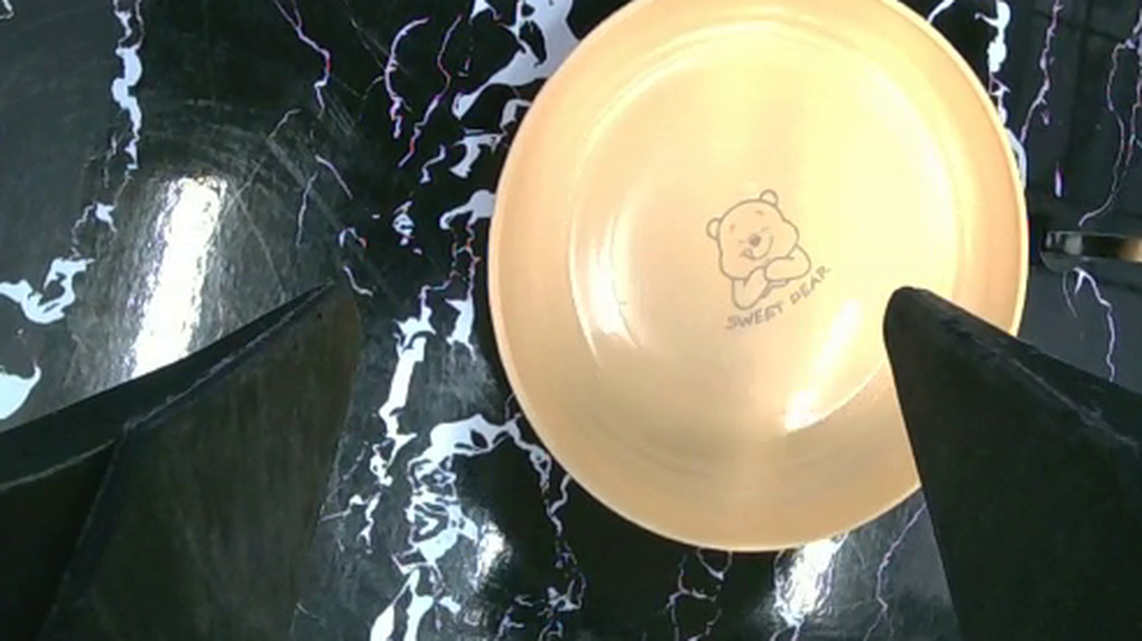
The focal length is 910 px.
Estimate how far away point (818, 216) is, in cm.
33.4
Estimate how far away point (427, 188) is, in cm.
29.9
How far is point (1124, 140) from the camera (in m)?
0.38
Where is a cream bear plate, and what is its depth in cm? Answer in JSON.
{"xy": [763, 153], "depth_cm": 32.7}
